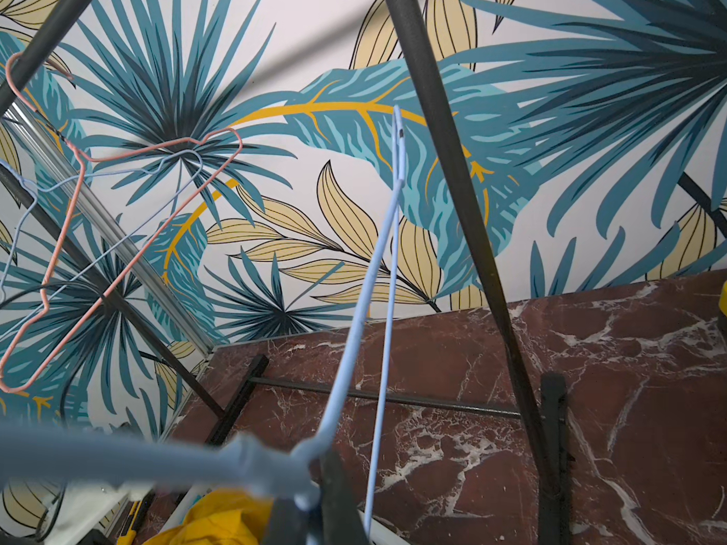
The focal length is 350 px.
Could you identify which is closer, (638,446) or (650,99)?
(638,446)

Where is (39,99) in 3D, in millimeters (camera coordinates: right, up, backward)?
(-671, 334, -624)

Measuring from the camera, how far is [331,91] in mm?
550

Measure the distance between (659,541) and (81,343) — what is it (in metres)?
0.952

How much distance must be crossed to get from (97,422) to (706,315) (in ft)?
3.520

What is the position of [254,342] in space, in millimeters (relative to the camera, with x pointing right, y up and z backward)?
(-292, -173, -891)

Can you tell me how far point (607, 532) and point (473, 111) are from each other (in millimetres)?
495

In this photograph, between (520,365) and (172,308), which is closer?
(520,365)

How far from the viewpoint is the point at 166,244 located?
0.791 metres

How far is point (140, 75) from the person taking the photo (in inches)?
22.55

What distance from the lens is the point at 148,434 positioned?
2.590ft

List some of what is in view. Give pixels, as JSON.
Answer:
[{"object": "bare light blue wire hanger", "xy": [362, 308]}]

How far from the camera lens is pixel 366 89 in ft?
1.775

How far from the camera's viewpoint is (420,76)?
8.71 inches

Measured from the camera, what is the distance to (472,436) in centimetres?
52.4

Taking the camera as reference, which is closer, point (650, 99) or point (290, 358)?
point (650, 99)

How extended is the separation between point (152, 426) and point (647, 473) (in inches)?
36.30

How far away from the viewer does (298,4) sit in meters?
0.491
